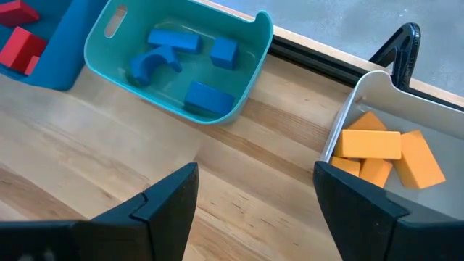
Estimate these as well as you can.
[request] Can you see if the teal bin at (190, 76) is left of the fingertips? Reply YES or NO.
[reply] YES
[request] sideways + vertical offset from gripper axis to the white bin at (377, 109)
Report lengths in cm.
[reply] The gripper should go 17.1 cm right and 2.3 cm down.
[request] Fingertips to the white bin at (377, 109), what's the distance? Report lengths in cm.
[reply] It measures 26.2 cm.
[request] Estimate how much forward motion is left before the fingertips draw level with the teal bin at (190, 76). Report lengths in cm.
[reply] About 25.1 cm along the axis.
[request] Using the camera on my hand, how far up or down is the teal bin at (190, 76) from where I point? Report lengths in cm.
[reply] Should be 1.1 cm up.
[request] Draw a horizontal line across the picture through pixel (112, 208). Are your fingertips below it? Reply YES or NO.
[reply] NO.
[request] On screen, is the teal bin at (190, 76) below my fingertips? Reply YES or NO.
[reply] NO.
